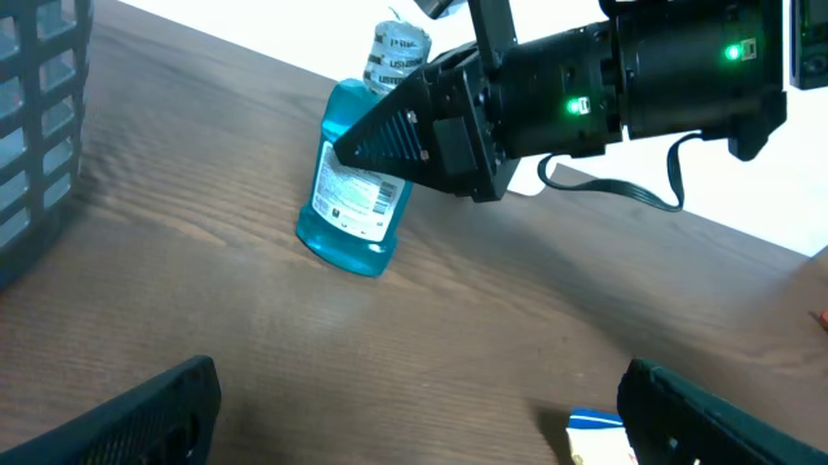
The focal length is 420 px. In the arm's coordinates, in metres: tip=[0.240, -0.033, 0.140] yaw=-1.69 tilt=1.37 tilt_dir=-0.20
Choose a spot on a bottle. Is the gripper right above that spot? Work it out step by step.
Bottle: at (355, 207)
Going straight down, the gripper lands: below the picture
Error right in the picture ≈ -0.007 m
Error up in the picture ≈ 0.182 m
Picture right, in the arm's axes = (cos(yaw), sin(yaw)) = (cos(-1.69), sin(-1.69)) = (-0.119, -0.993)
Picture up, in the arm's axes = (-sin(yaw), cos(yaw)) = (0.993, -0.119)
Move = error right · picture right + error up · picture up = -0.007 · (-0.119, -0.993) + 0.182 · (0.993, -0.119) = (0.182, -0.015) m
Goal = tip + move = (0.240, -0.033) + (0.182, -0.015) = (0.422, -0.048) m
Length of the move = √(0.182² + (-0.015)²) = 0.183 m
Lined up (within 0.02 m)? 0.183 ≥ 0.02, so no
